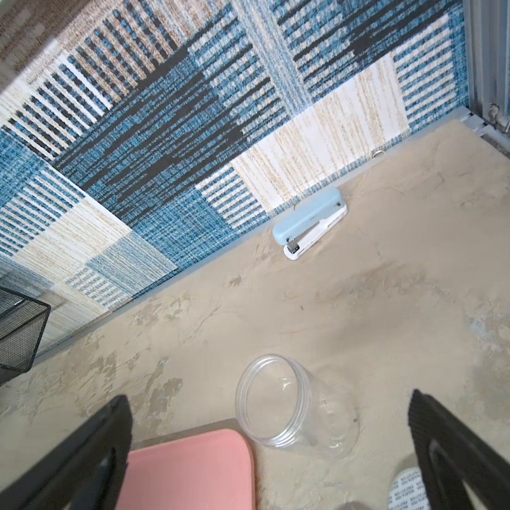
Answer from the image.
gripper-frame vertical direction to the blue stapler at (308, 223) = down
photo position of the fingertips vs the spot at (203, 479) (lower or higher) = higher
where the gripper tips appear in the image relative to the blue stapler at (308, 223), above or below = below
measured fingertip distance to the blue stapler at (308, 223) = 31 centimetres
